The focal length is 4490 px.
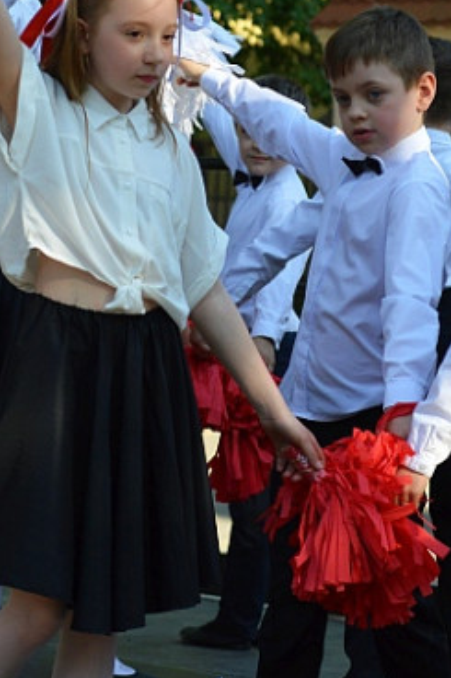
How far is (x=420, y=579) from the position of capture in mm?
9231

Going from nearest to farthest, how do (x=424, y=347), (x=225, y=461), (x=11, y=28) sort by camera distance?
(x=11, y=28) → (x=424, y=347) → (x=225, y=461)

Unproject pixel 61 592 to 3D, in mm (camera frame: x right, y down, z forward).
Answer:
(-304, 469, 8343)

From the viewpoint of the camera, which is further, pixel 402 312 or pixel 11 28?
pixel 402 312

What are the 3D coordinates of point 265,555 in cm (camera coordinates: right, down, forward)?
(12, 66, 1381)

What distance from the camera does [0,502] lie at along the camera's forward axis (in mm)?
8499

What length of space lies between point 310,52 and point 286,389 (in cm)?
3050

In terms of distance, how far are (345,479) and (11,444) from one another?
954 millimetres

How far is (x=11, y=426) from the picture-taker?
8.52m

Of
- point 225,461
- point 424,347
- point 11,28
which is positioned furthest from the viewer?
point 225,461

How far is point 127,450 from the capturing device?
8.55m

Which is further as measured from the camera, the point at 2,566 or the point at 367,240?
the point at 367,240

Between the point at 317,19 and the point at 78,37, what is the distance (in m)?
24.5

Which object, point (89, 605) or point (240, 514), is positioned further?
point (240, 514)

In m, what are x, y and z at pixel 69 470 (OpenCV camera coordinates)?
(-0.30, 0.25, 8.49)

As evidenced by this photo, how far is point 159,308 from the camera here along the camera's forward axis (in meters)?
8.81

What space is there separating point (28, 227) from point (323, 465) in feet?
3.62

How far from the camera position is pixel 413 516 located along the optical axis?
930 centimetres

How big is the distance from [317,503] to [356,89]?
54.2 inches

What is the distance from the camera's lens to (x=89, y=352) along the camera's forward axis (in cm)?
857

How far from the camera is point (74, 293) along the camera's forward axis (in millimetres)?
8591

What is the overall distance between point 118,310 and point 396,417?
115 cm

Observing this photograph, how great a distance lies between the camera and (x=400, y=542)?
9.12 metres
